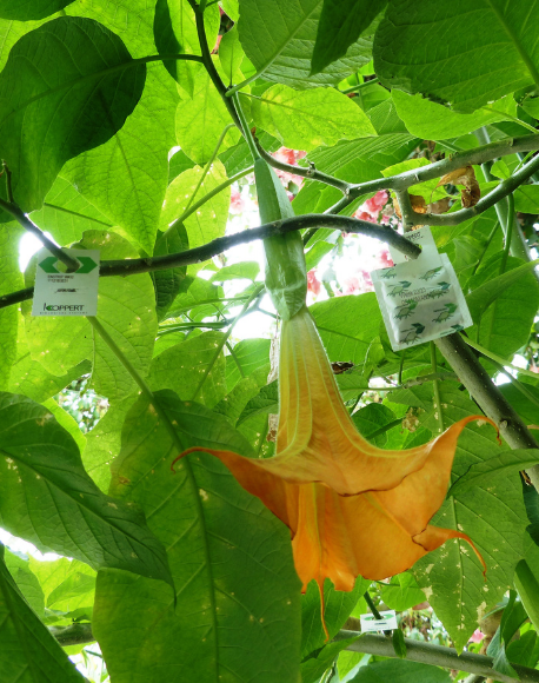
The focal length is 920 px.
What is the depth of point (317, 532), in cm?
65.0
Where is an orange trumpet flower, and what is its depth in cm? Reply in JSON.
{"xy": [344, 477], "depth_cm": 60.2}
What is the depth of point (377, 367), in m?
0.927
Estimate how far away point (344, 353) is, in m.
1.068
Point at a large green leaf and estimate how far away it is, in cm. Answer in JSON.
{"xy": [468, 516], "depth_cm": 81.9}
